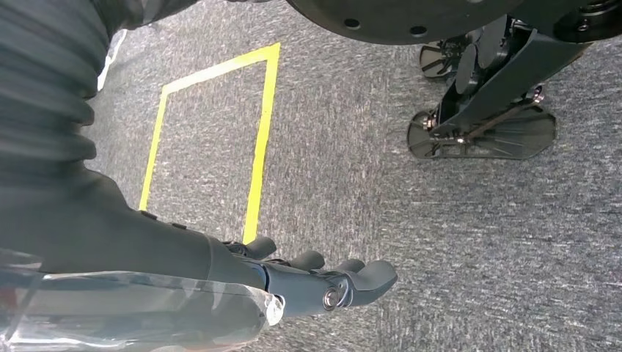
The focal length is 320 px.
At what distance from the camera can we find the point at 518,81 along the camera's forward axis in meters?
0.326

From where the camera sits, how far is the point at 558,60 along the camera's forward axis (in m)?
0.281

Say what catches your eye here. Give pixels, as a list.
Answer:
- speckled grey carpet floor [381, 199]

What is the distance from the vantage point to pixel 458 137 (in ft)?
1.989
